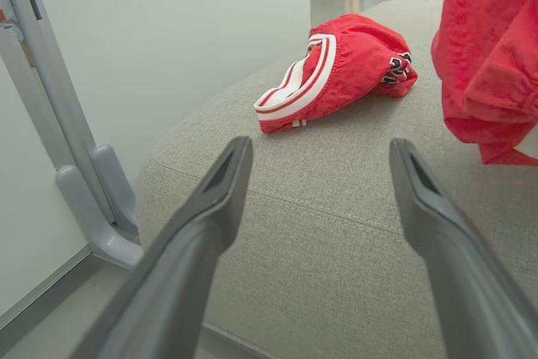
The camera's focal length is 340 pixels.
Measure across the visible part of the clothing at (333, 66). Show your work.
Real size ≈ 15.2 cm
Edge pixels: (280, 83), (407, 45)
Apparent size = √((407 − 280)² + (83 − 45)²) = 133 px
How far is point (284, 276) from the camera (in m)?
0.316
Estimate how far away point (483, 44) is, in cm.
20.3
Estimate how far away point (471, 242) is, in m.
0.069
